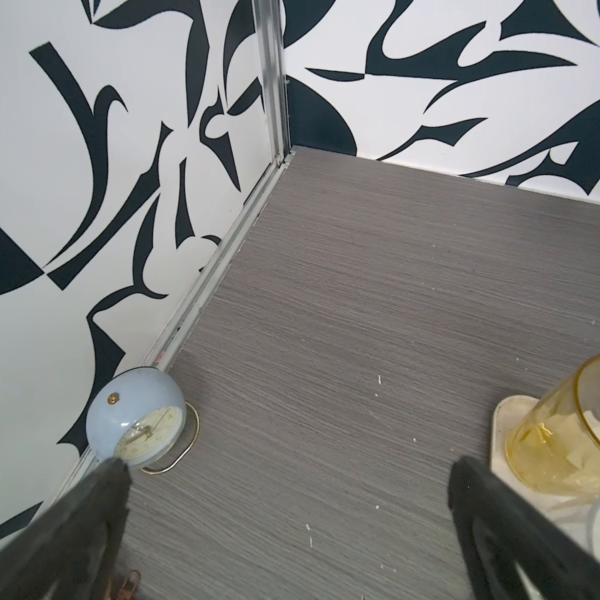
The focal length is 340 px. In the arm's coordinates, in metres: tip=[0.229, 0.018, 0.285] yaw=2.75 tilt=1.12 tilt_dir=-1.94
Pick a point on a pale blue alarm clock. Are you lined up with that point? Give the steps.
Pale blue alarm clock: pixel (135, 413)
Spot straight below the gripper: (298, 539)
Offset right in the image ≈ -0.138 m
Offset up in the image ≈ 0.082 m
Image right, in the arm's axes = (cos(yaw), sin(yaw)) = (cos(2.75), sin(2.75)) = (-0.924, 0.382)
Image up, in the arm's axes = (-sin(yaw), cos(yaw)) = (-0.382, -0.924)
Move = offset right × image right + offset up × image up = -0.138 × (-0.924, 0.382) + 0.082 × (-0.382, -0.924) = (0.096, -0.128) m
Goal = tip + move = (0.229, 0.018) + (0.096, -0.128) = (0.325, -0.110) m
Distance to move = √(0.096² + (-0.128)²) = 0.160 m
Lined up (within 0.02 m)? 0.160 ≥ 0.02, so no
